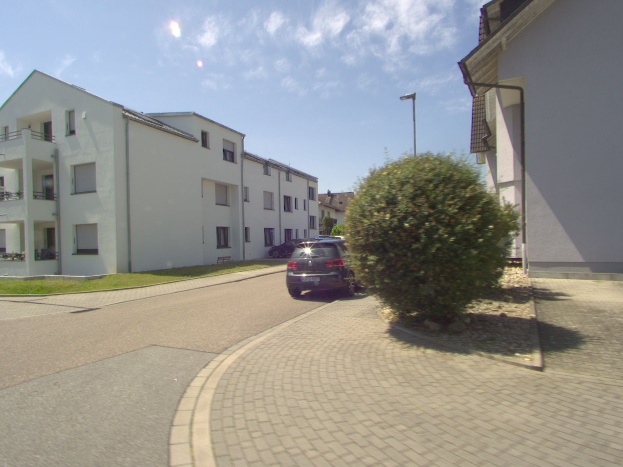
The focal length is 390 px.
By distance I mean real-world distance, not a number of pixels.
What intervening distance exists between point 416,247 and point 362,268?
1.00 m

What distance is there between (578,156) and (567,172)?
492 mm

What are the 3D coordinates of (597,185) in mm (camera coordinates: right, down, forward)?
(8317, -1339, 11932)

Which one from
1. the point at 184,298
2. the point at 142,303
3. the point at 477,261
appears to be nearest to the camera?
the point at 477,261

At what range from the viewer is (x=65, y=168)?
19.1 meters

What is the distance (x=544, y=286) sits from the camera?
35.0 ft

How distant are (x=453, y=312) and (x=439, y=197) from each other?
69.6 inches

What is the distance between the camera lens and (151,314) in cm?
813

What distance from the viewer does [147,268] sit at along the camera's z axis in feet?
63.6

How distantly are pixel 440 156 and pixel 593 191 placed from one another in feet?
28.8

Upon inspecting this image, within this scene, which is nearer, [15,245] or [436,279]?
[436,279]

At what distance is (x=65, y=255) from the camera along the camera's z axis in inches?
752

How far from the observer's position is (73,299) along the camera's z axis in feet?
33.9

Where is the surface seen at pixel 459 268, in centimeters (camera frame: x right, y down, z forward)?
(198, 45, 535)

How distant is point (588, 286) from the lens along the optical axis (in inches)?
413

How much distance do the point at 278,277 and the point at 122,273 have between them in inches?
297

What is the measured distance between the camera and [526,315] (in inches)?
282

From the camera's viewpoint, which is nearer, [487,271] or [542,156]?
[487,271]

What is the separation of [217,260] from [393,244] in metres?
22.1

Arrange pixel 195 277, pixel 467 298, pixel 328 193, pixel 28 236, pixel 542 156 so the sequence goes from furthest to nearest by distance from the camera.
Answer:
pixel 328 193, pixel 28 236, pixel 195 277, pixel 542 156, pixel 467 298

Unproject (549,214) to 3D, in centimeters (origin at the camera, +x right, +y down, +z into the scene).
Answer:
(730, -56, 1249)

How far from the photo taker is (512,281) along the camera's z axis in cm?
1202

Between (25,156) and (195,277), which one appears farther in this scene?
(25,156)
